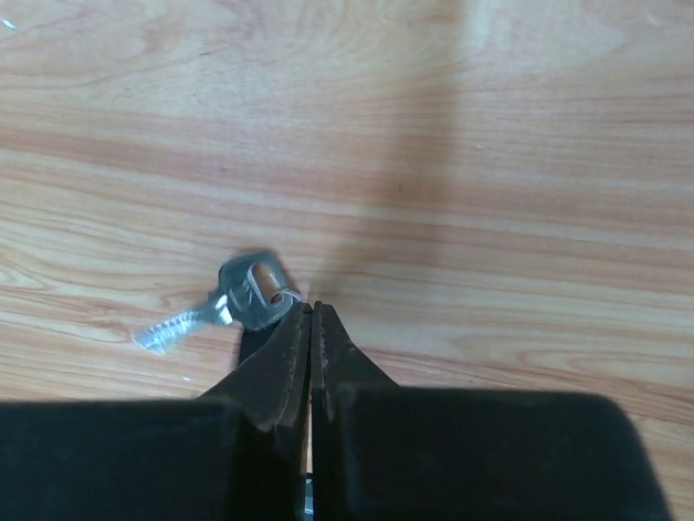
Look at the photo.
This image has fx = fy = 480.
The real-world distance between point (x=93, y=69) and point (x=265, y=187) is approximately 5.9 cm.
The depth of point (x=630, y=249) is 13.6 cm.
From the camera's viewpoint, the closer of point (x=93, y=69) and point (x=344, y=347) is point (x=344, y=347).
